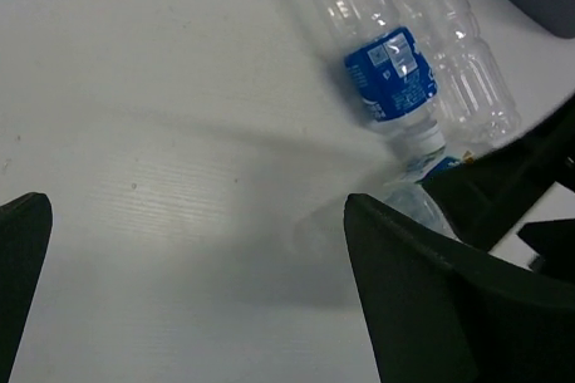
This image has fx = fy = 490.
[INFO] lateral gap from the fingertips to the blue-labelled bottle at (383, 60): 148 mm right
[INFO] the blue-labelled bottle at (383, 60) approach depth from the jaw tips: 239 mm
